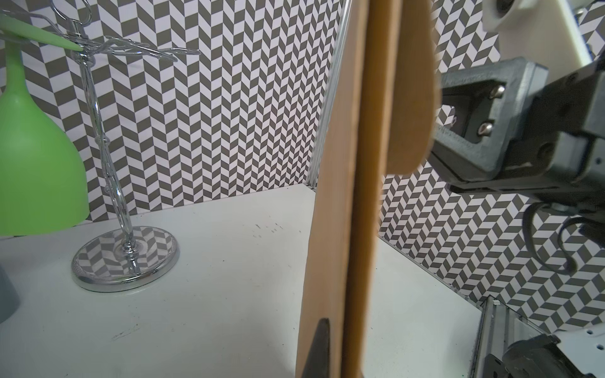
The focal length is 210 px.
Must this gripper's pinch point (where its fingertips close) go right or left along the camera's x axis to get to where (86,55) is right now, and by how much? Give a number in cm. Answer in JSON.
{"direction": "left", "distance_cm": 27.9}

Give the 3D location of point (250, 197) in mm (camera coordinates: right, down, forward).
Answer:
(-213, -6, 689)

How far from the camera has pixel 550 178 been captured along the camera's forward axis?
0.330ft

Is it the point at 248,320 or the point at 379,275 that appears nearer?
the point at 248,320

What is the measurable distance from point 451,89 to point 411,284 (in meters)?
0.51

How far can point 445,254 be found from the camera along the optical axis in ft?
2.10

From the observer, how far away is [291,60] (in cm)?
63.1

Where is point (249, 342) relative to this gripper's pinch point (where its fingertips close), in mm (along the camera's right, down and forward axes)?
(-108, 165, 243)

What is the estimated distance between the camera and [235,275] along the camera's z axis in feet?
1.43

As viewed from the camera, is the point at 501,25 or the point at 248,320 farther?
the point at 248,320

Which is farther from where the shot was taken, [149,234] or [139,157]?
[139,157]

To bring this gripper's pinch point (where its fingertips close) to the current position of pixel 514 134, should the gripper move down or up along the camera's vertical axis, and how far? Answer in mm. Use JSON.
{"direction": "up", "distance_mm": 86}

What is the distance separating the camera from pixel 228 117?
58.2cm

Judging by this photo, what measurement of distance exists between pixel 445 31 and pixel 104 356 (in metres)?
0.88

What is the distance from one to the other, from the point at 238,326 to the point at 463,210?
613 mm

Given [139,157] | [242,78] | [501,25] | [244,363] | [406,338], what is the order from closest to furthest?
[501,25]
[244,363]
[406,338]
[139,157]
[242,78]

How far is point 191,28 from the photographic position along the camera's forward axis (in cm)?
45.1

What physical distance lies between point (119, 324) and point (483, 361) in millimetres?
630

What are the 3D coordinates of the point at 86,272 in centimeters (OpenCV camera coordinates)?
(-38.4, 11.5, 35.2)

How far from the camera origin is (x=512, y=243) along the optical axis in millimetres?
533

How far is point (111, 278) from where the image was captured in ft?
1.16

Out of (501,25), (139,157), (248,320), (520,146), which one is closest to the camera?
(520,146)

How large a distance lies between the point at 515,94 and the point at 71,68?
0.62 metres

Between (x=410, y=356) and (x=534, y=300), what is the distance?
0.40 meters

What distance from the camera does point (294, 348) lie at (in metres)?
0.35

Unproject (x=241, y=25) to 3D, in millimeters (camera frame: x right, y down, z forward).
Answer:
(-179, -391, 506)

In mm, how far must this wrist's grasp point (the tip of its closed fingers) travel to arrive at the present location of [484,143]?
131
